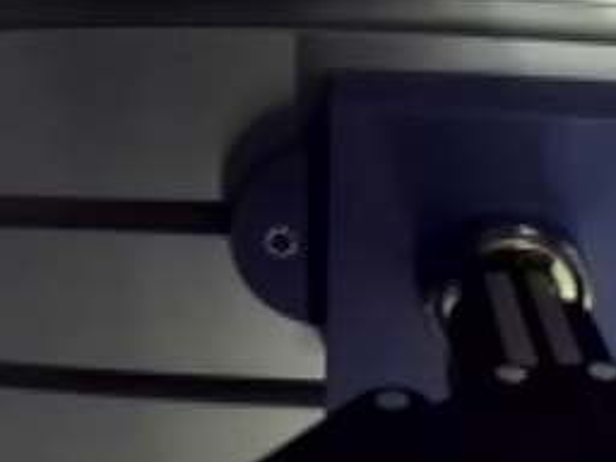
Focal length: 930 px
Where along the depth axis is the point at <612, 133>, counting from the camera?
174 mm
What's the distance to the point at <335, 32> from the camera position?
193 mm
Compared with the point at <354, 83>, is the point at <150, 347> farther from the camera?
yes
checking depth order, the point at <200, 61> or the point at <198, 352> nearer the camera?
the point at <200, 61>
